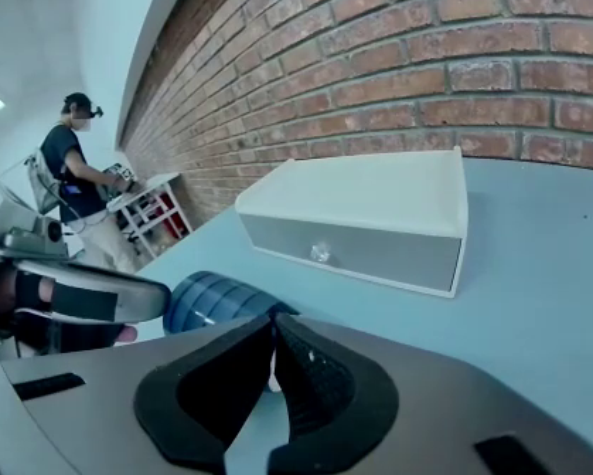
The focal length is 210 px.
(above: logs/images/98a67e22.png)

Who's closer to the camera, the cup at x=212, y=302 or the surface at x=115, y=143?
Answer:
cup at x=212, y=302
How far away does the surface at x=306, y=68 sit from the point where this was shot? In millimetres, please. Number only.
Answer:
407
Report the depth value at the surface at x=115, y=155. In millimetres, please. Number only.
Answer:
2608
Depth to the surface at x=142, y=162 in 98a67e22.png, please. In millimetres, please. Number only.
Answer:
2207
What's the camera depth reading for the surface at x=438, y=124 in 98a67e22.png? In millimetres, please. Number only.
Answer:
329
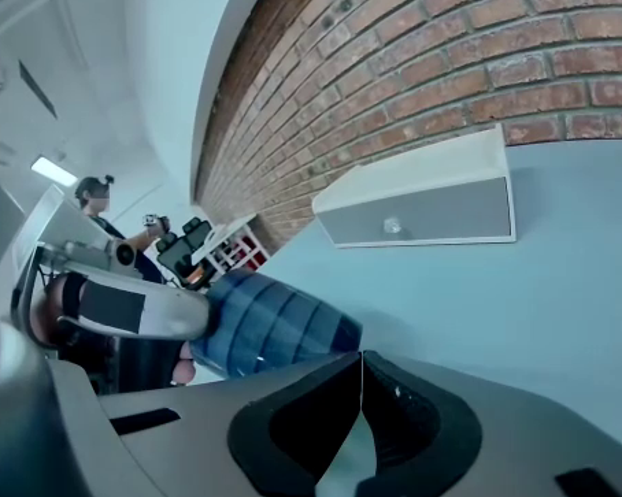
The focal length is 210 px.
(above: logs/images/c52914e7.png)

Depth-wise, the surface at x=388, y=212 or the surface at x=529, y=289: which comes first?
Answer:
surface at x=529, y=289
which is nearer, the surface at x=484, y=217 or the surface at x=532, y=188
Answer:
surface at x=484, y=217
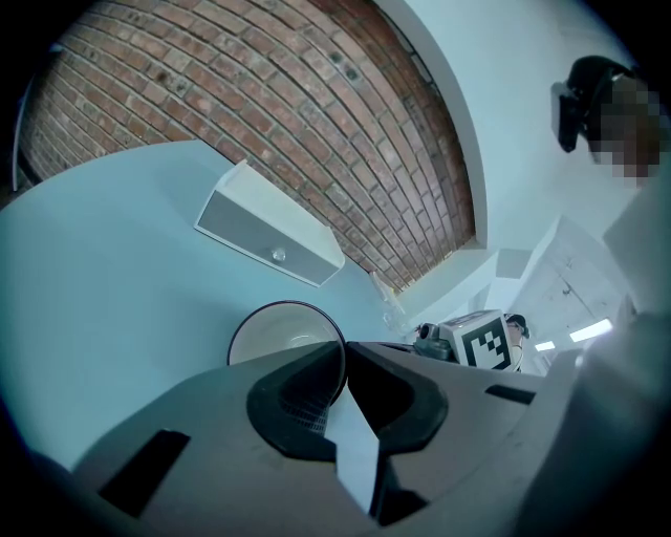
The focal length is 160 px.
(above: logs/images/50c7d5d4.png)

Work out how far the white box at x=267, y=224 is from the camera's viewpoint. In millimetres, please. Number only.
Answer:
200
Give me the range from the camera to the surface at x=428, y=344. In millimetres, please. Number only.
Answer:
154
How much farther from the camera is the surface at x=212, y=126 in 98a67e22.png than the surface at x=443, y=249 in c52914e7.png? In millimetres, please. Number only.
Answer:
595
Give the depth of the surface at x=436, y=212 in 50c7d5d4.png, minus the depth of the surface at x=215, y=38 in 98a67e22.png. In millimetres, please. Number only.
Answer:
194
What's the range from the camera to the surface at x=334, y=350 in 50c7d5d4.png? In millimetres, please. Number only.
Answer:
96
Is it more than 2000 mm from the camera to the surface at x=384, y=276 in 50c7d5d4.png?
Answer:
No.
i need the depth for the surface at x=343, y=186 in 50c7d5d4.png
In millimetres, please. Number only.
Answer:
508
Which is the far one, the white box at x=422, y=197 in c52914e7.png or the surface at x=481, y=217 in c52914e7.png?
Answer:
white box at x=422, y=197 in c52914e7.png
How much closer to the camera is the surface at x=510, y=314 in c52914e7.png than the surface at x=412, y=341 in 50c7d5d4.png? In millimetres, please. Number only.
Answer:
452
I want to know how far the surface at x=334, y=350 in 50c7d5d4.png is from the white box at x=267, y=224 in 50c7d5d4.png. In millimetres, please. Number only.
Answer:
178
